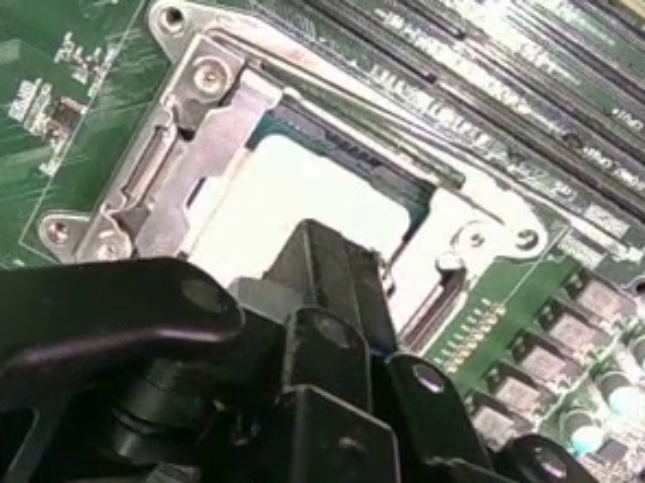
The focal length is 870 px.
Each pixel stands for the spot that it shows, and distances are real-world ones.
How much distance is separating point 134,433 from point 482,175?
0.119 meters

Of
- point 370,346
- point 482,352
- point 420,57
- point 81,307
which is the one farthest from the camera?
point 482,352

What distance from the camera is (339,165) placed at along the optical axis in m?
0.195

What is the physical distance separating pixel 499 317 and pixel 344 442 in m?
0.132

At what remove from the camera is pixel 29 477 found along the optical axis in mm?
95

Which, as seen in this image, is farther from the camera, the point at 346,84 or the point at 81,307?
the point at 346,84

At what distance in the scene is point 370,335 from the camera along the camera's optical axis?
133mm

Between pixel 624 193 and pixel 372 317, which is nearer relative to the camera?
pixel 372 317

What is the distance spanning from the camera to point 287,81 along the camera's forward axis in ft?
0.615

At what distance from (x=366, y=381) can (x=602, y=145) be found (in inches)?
4.32

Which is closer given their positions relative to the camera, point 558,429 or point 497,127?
point 497,127

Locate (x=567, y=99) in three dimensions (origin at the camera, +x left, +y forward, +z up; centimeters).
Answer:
(-5.3, 19.5, 3.0)

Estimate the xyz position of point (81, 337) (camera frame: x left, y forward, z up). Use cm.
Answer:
(2.6, 9.1, -1.0)

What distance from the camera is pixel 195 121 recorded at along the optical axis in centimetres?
19.1

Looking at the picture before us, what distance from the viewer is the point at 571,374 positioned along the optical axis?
22.5cm

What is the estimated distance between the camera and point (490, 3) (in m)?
0.186

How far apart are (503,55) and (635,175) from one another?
1.67 inches

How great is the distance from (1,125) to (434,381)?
4.74 inches

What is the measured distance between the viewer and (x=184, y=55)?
0.184 meters

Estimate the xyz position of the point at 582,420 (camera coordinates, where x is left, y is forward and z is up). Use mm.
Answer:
(-67, 224, -46)

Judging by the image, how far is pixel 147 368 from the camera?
0.336ft

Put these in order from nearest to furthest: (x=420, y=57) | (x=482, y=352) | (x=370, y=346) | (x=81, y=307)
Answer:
1. (x=81, y=307)
2. (x=370, y=346)
3. (x=420, y=57)
4. (x=482, y=352)
